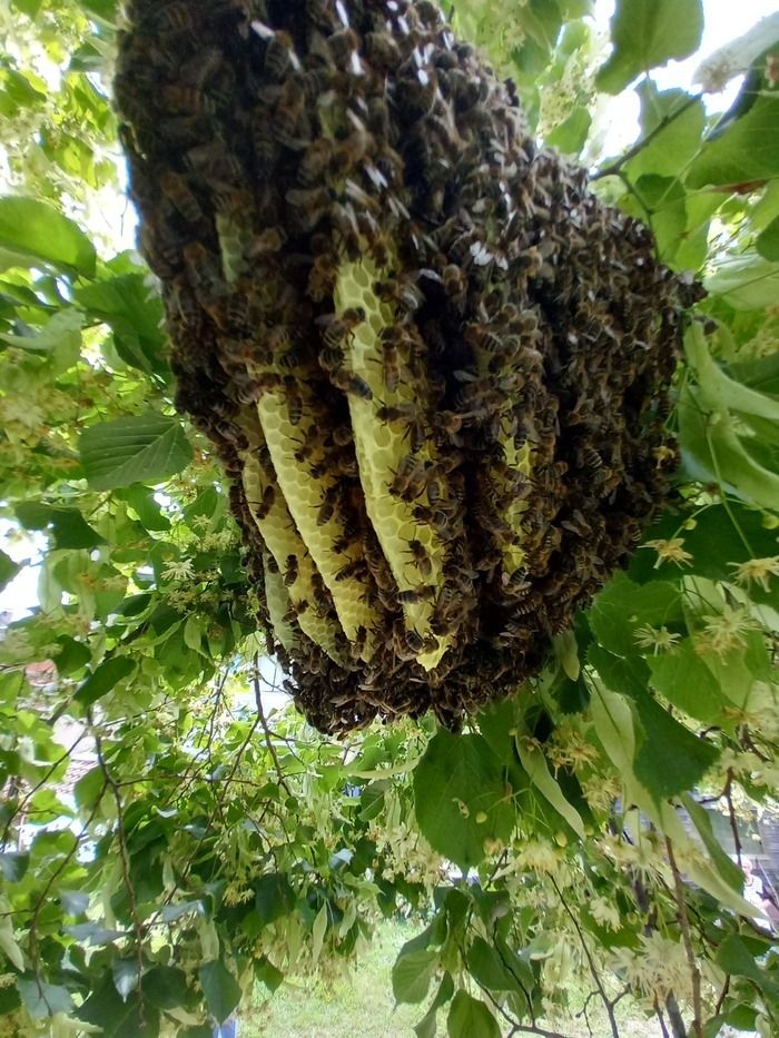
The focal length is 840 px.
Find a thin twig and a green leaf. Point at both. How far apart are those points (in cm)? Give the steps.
Thin twig: pixel (124, 858), depth ≈ 47.2 cm
Green leaf: pixel (656, 732), depth ≈ 32.3 cm
Offset across the image ≈ 27.5 cm
Depth offset = 47.2 − 32.3 = 14.9 cm
Straight-line distance = √(offset across the image² + depth offset²) = √(27.5² + 14.9²) = 31.3 cm
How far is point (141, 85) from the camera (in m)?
0.235
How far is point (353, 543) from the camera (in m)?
0.280
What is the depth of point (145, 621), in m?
0.485
